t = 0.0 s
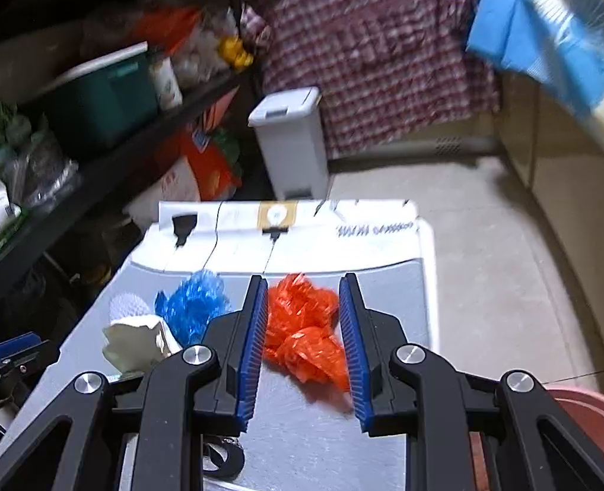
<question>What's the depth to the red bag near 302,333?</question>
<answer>323 millimetres</answer>
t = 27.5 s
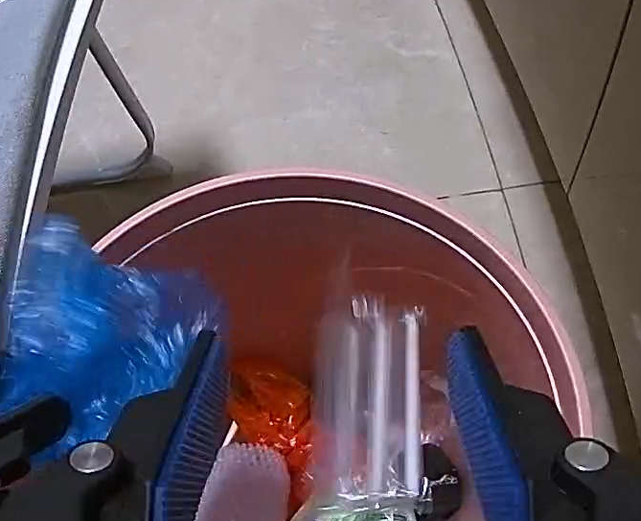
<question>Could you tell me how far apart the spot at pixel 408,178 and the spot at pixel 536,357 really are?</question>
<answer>388 millimetres</answer>
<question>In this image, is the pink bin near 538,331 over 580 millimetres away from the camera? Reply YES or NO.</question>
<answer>NO</answer>
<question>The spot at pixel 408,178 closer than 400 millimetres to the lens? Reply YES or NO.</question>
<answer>NO</answer>
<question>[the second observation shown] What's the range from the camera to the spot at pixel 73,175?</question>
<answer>654 millimetres</answer>
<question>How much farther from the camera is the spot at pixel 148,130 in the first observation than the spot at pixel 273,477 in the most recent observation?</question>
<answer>306 millimetres</answer>
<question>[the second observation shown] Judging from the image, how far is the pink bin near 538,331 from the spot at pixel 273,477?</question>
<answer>196 millimetres</answer>
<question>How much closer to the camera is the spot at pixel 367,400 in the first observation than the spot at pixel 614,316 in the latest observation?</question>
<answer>307 millimetres</answer>
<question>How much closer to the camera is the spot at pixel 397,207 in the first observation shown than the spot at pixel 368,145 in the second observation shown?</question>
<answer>123 millimetres</answer>
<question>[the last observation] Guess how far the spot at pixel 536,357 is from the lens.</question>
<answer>237 millimetres</answer>
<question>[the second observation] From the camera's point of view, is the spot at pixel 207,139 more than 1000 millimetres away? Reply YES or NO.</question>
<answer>NO</answer>
